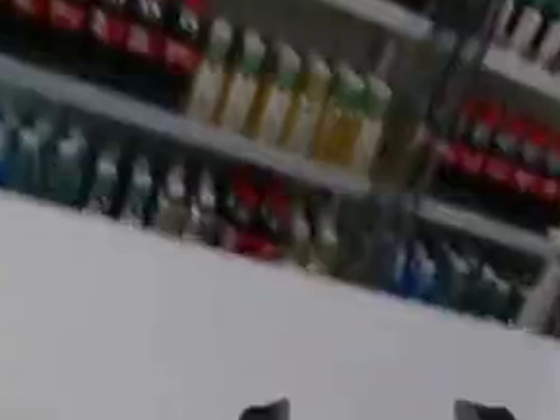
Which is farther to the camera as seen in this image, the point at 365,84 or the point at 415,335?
the point at 365,84

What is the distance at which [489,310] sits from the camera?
1573 mm

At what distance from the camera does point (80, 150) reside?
138.8cm

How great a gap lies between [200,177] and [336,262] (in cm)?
37.4

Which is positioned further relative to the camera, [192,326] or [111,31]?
[111,31]

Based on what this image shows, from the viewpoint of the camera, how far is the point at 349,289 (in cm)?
65.6

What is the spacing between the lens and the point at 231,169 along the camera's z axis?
1550 millimetres

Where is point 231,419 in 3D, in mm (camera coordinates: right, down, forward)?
(-30, 132, 399)

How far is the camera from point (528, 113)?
1709 mm

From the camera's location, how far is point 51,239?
54.1 centimetres

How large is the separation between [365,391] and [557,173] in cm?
122.6

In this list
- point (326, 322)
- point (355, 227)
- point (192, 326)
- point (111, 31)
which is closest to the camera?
point (192, 326)

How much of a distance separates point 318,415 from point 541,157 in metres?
1.252

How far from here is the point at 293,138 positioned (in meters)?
1.383

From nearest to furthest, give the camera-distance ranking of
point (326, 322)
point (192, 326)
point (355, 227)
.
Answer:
point (192, 326), point (326, 322), point (355, 227)

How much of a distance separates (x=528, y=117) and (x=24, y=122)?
3.843 ft

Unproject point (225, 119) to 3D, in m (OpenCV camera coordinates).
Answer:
(-0.108, -0.185, 1.357)

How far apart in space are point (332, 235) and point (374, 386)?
99.5cm

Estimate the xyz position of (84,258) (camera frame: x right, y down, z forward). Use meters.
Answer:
(-0.156, 0.040, 0.528)

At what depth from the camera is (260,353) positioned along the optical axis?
18.96 inches

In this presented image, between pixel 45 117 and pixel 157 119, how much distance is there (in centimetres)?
29.4

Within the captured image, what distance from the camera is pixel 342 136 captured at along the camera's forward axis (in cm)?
140.3
